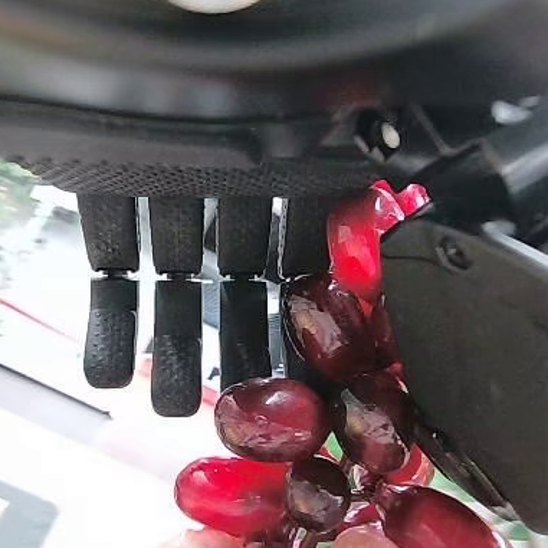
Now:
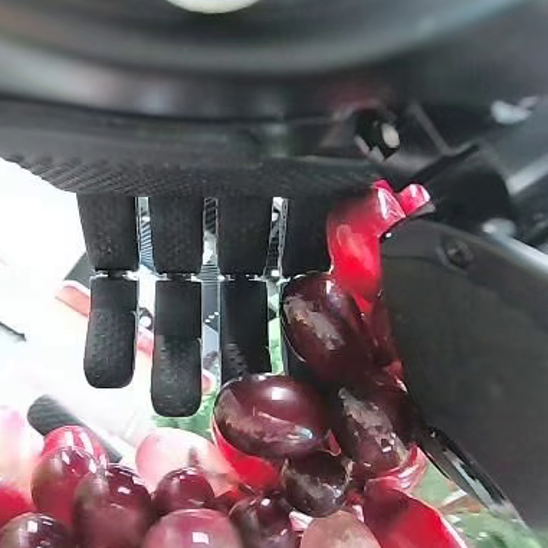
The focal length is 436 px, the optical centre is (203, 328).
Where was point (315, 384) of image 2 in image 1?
on the gripper
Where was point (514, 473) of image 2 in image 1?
on the gripper
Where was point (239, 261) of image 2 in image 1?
on the gripper
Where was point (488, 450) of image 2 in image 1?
on the gripper
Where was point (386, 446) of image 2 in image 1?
moved
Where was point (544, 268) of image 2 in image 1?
on the gripper
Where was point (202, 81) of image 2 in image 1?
on the gripper
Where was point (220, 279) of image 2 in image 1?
on the gripper
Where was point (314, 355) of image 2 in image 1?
on the gripper
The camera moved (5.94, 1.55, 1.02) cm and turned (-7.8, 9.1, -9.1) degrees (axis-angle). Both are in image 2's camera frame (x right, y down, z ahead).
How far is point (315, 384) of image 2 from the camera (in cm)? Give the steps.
Match in image 1: it moves with the camera, so can't triangulate
Depth: about 9.6 cm
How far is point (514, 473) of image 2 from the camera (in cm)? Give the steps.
Match in image 1: it moves with the camera, so can't triangulate
Depth: about 7.2 cm
